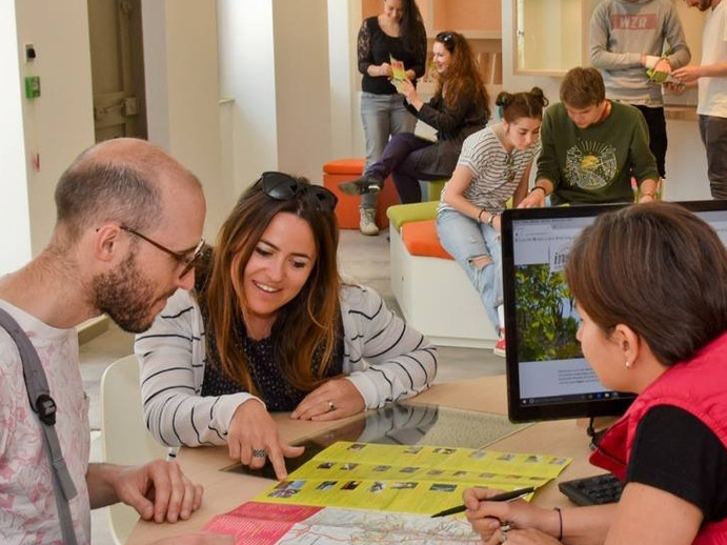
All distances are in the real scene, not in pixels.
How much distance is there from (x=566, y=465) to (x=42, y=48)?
476 centimetres

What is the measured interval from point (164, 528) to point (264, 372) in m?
0.66

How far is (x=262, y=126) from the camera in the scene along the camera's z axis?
10.3 m

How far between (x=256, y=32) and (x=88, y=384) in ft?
15.1

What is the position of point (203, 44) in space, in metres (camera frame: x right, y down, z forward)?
(-0.97, -1.38, 8.80)

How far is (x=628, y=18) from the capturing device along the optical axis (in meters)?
8.67

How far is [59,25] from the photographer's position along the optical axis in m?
6.81

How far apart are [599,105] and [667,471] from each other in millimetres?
5186

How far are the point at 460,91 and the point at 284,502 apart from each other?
21.3ft

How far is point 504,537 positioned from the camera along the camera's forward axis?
2069mm

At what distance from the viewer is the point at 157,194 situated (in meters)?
2.06

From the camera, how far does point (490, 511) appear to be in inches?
83.6

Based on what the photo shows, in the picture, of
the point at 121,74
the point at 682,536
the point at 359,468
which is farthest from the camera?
the point at 121,74

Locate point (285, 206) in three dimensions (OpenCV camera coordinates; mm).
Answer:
(-149, -125, 2757)

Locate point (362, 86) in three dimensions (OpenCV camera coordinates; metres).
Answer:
(-0.01, -1.27, 9.94)

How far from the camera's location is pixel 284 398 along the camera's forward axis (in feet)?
9.38

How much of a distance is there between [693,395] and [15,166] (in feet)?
16.8

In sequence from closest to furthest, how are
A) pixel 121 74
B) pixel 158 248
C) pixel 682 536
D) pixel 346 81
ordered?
pixel 682 536 < pixel 158 248 < pixel 121 74 < pixel 346 81

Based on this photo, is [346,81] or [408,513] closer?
[408,513]

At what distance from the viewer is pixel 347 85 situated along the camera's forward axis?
37.2 feet

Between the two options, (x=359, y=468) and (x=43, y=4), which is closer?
(x=359, y=468)

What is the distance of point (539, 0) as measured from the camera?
31.7 feet

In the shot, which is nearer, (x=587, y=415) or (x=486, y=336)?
(x=587, y=415)
